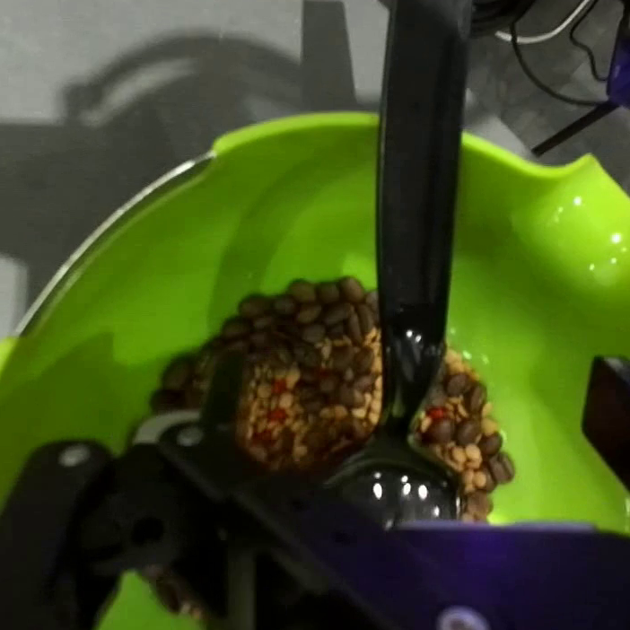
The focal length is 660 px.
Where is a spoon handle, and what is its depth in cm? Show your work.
Location: (429, 24)
Opposite edges: (377, 208), (454, 214)
Apparent span = sqrt((454 - 377)^2 + (214 - 208)^2) = 77 px
Actual span: about 1.8 cm
Distance = focal length * actual span / apparent span = 660 * 1.8 / 77 = 15.4 cm
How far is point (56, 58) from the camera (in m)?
0.237
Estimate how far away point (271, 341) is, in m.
0.220
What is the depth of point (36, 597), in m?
0.080
